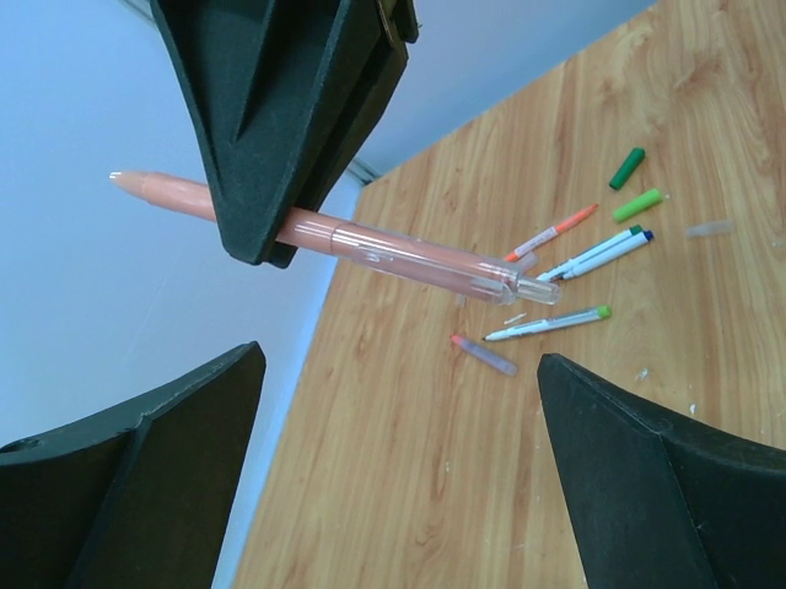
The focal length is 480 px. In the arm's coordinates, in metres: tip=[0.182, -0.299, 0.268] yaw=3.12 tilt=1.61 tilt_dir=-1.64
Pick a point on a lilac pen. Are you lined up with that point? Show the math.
Lilac pen: pixel (495, 361)
Where the gripper would land if lowered vertically: (722, 541)
Gap right in the image ≈ -0.125 m
Gap up in the image ≈ 0.181 m
Image right, in the arm's axes = (cos(yaw), sin(yaw)) = (cos(3.12), sin(3.12)) = (-1.000, 0.022)
Image up, in the arm's axes = (-sin(yaw), cos(yaw)) = (-0.022, -1.000)
Move = gap right · image right + gap up · image up = -0.125 · (-1.000, 0.022) + 0.181 · (-0.022, -1.000) = (0.121, -0.184) m
Goal = tip + move = (0.182, -0.299) + (0.121, -0.184) = (0.303, -0.483) m
Distance to move = √(0.121² + (-0.184)²) = 0.220 m
Lined up (within 0.02 m)? 0.220 ≥ 0.02, so no
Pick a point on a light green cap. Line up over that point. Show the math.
Light green cap: pixel (651, 196)
Where the gripper would land if lowered vertically: (722, 541)
Gap right in the image ≈ 0.057 m, ignoring height (the point only appears left of the landing spot because of the viewpoint)
Gap up in the image ≈ 0.259 m
Image right, in the arm's axes = (cos(yaw), sin(yaw)) = (cos(3.12), sin(3.12)) = (-1.000, 0.022)
Image up, in the arm's axes = (-sin(yaw), cos(yaw)) = (-0.022, -1.000)
Move = gap right · image right + gap up · image up = 0.057 · (-1.000, 0.022) + 0.259 · (-0.022, -1.000) = (-0.063, -0.258) m
Goal = tip + move = (0.182, -0.299) + (-0.063, -0.258) = (0.119, -0.557) m
Distance to move = √((-0.063)² + (-0.258)²) = 0.266 m
Lined up before moving (within 0.02 m)? 0.266 ≥ 0.02, so no
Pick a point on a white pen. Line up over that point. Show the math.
White pen: pixel (642, 238)
Where the gripper would land if lowered vertically: (722, 541)
Gap right in the image ≈ 0.036 m, ignoring height (the point only appears left of the landing spot because of the viewpoint)
Gap up in the image ≈ 0.224 m
Image right, in the arm's axes = (cos(yaw), sin(yaw)) = (cos(3.12), sin(3.12)) = (-1.000, 0.022)
Image up, in the arm's axes = (-sin(yaw), cos(yaw)) = (-0.022, -1.000)
Move = gap right · image right + gap up · image up = 0.036 · (-1.000, 0.022) + 0.224 · (-0.022, -1.000) = (-0.041, -0.223) m
Goal = tip + move = (0.182, -0.299) + (-0.041, -0.223) = (0.141, -0.522) m
Distance to move = √((-0.041)² + (-0.223)²) = 0.227 m
Lined up before moving (within 0.02 m)? 0.227 ≥ 0.02, so no
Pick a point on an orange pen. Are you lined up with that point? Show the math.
Orange pen: pixel (574, 220)
Where the gripper would land if lowered vertically: (722, 541)
Gap right in the image ≈ -0.011 m
Gap up in the image ≈ 0.293 m
Image right, in the arm's axes = (cos(yaw), sin(yaw)) = (cos(3.12), sin(3.12)) = (-1.000, 0.022)
Image up, in the arm's axes = (-sin(yaw), cos(yaw)) = (-0.022, -1.000)
Move = gap right · image right + gap up · image up = -0.011 · (-1.000, 0.022) + 0.293 · (-0.022, -1.000) = (0.005, -0.293) m
Goal = tip + move = (0.182, -0.299) + (0.005, -0.293) = (0.187, -0.592) m
Distance to move = √(0.005² + (-0.293)²) = 0.293 m
Lined up (within 0.02 m)? 0.293 ≥ 0.02, so no
